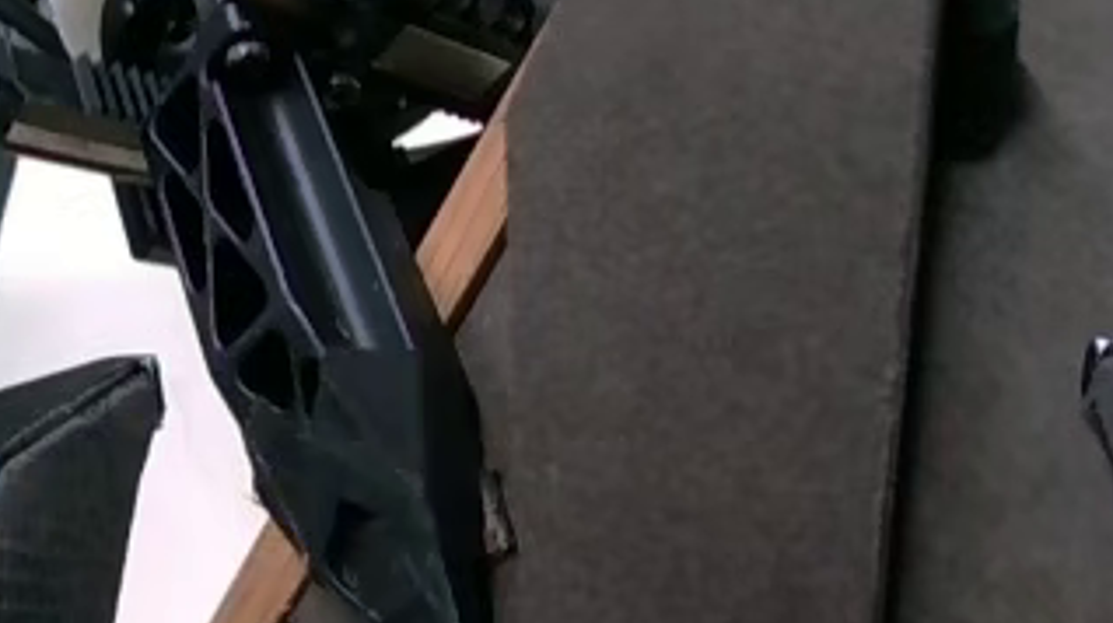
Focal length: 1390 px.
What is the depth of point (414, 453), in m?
0.130
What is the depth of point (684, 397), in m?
0.118
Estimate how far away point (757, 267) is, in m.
0.117
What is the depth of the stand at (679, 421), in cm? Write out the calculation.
Real span: about 3.5 cm
Endpoints: (501, 404), (898, 444)
Span in pixels = sqrt((898 - 501)^2 + (444 - 404)^2) = 399 px
Distance = focal length * real span / span in pixels = 1390 * 3.5 / 399 = 12.2 cm
